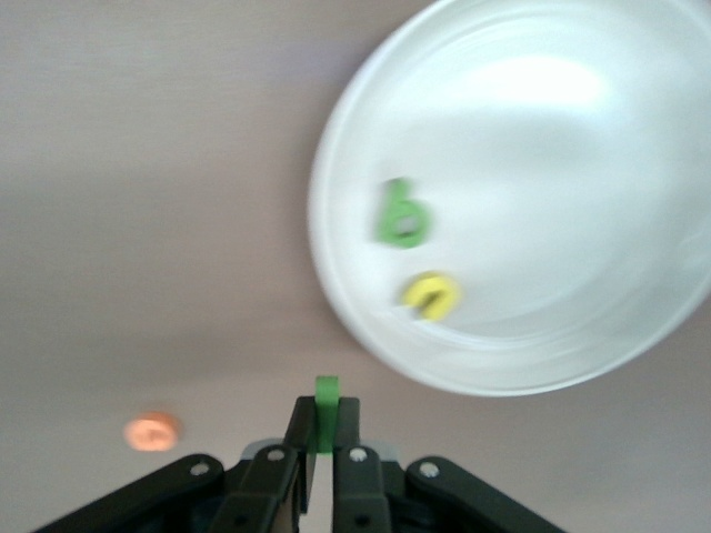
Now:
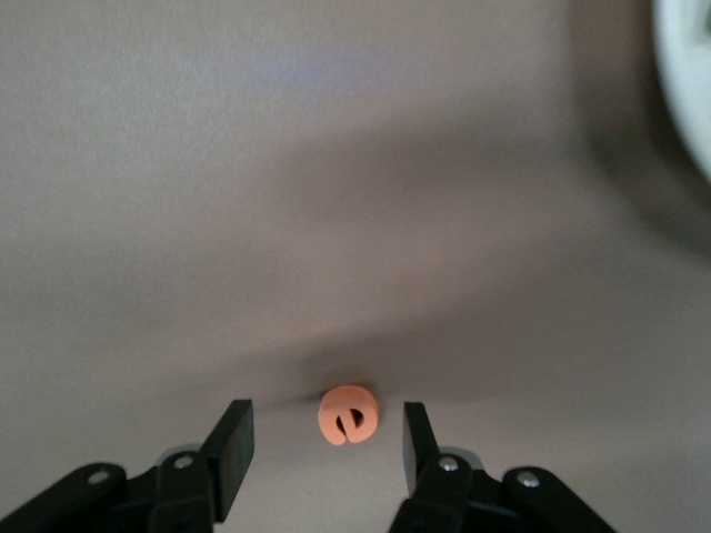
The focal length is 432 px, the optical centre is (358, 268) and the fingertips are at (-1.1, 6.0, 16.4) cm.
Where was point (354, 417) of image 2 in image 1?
[151, 435]
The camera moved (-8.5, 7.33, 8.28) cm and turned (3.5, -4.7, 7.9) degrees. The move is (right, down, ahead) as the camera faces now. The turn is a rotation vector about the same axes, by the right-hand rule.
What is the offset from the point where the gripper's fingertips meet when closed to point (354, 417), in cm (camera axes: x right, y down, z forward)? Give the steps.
Match in image 1: (151, 435)
Lens distortion: small
With the camera's turn undone = (151, 435) rotated by (-3.5, 4.7, -7.9) degrees = (214, 485)
Disparity in x = 214 - 354 = -140 px
Pixels from centre = 214 - 358 = -144 px
Depth = (focal length * move right - pixels from centre * move ahead) / disparity = (432 * (-8.5) - (-144) * 8.28) / (-140) = (-3672 - (-1192.32)) / (-140) = -2479.68 / (-140) = 17.7 cm
Right of the camera = (x - centre x) * depth / focal length = (354 - 358) * 17.7 / 432 = -0.2 cm
Down from the camera = (y - centre y) * depth / focal length = (417 - 268) * 17.7 / 432 = 6.1 cm
From the fingertips = (right, down, depth) - fingertips = (-0.2, 6.1, 17.7) - (-1.1, 6.0, 16.4) = (0.9, 0.1, 1.3) cm
Between the fingers? maybe
